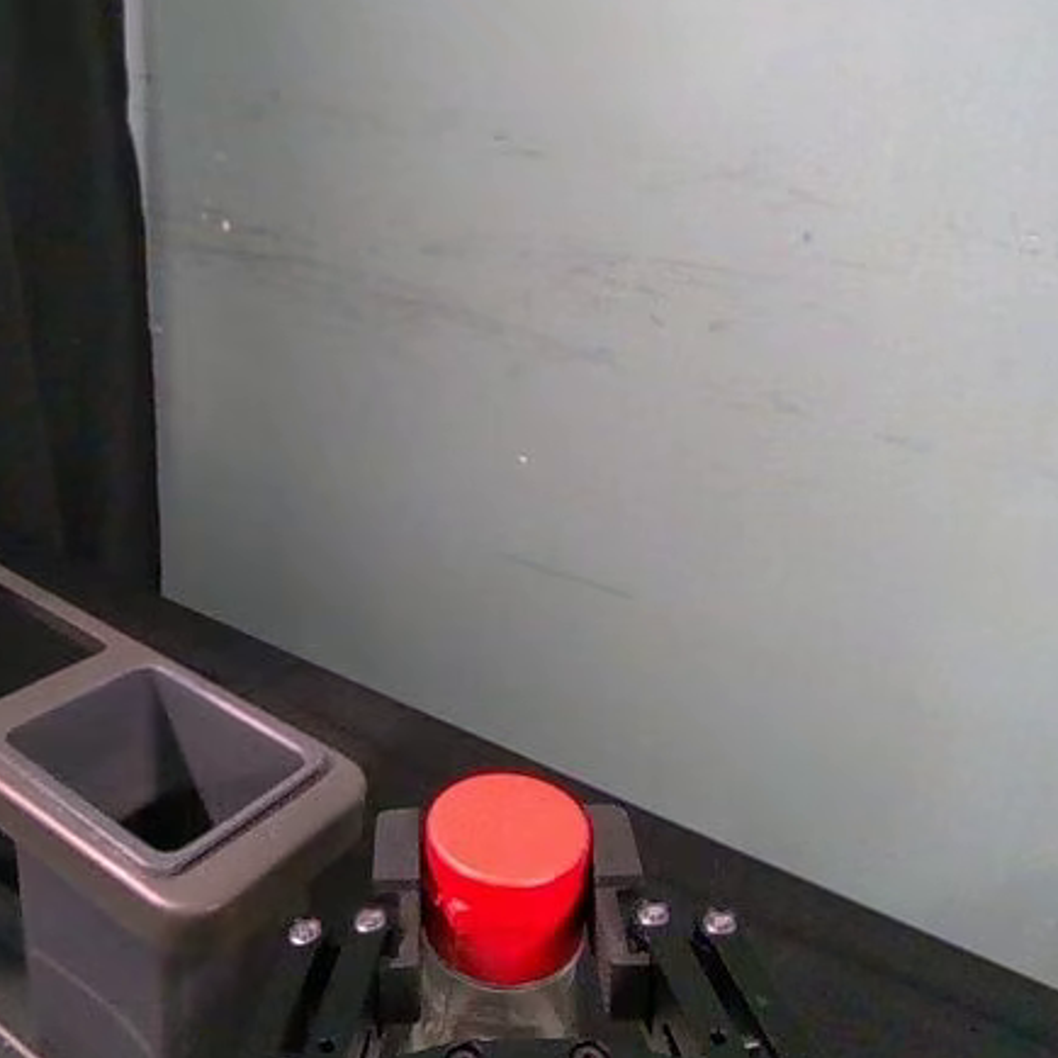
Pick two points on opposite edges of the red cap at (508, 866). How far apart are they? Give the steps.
Physical size ≈ 3.1 cm
Opposite edges: (508, 772), (508, 988)
Size in pixels = 988 - 772 = 216 px
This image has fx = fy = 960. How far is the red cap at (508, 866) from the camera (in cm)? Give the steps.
Depth = focal length * physical size / size in pixels = 960 * 3.1 / 216 = 13.8 cm
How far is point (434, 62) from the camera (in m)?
0.73
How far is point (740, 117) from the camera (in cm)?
63.6
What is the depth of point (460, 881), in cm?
13.9
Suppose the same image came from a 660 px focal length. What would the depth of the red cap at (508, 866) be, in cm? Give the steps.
Depth = focal length * physical size / size in pixels = 660 * 3.1 / 216 = 9.5 cm
